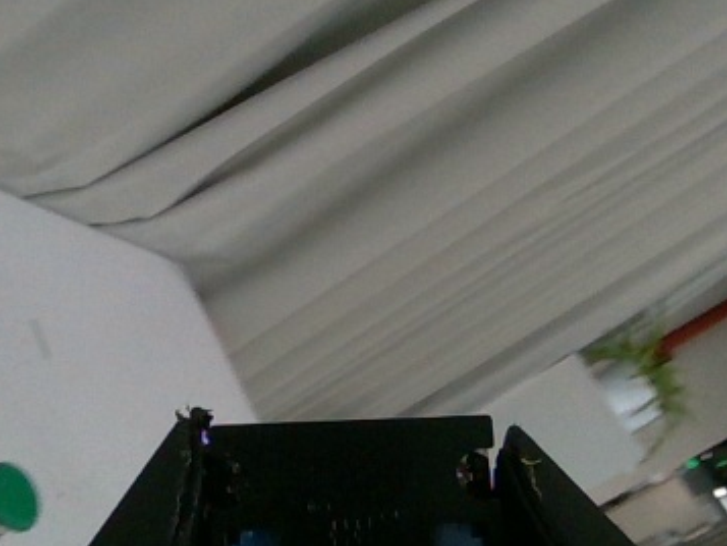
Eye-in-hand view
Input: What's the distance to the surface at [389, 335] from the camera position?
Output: 139.2 cm
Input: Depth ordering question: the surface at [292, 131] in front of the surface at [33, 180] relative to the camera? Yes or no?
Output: no
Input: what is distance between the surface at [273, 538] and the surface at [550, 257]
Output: 141.2 cm
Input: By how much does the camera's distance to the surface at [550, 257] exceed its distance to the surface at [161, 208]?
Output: 62.1 cm
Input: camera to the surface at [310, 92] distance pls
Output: 74.5 cm
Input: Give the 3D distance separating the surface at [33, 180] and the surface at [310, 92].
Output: 26.5 cm
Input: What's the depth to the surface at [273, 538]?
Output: 8.8 cm
